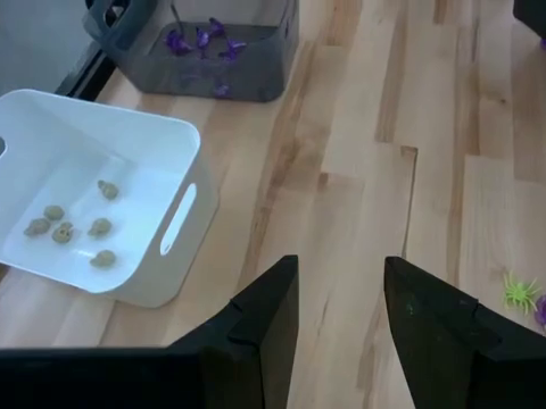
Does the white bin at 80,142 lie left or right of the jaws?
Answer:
Left, as far as I can tell.
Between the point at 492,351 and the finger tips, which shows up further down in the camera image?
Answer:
In the camera image, the point at 492,351 appears further down.
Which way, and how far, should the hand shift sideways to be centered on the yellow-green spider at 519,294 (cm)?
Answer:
15.2 centimeters right or so.
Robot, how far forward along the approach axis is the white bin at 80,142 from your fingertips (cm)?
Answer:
Roughly 25.3 centimeters.
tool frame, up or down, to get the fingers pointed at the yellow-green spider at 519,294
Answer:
It's down.
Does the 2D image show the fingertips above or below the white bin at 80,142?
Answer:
The fingertips appear below the white bin at 80,142 in the 2D image.
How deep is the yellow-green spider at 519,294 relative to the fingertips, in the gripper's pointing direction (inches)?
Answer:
Estimated 5.8 inches.
